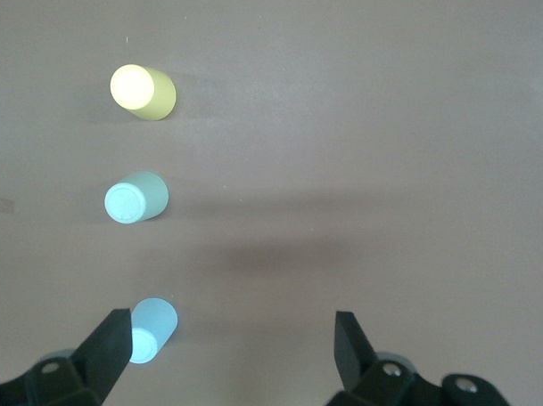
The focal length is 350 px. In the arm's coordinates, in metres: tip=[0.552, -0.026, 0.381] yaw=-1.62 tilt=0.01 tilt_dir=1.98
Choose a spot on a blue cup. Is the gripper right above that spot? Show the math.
Blue cup: pixel (153, 330)
Going straight down, the gripper lands at: (253, 201)
Gap right in the picture: about -0.147 m
Gap up in the picture: about -0.180 m
Picture right, in the arm's axes = (cos(yaw), sin(yaw)) = (cos(-1.62), sin(-1.62)) = (-0.049, -0.999)
Picture up, in the arm's axes = (-sin(yaw), cos(yaw)) = (0.999, -0.049)
Move = gap right * picture right + gap up * picture up = -0.147 * (-0.049, -0.999) + (-0.180) * (0.999, -0.049) = (-0.173, 0.156) m
Goal = tip + move = (0.552, -0.026) + (-0.173, 0.156) = (0.379, 0.130) m
Length of the move = sqrt((-0.173)^2 + 0.156^2) = 0.233 m
Lined up (within 0.02 m)? 0.233 >= 0.02, so no
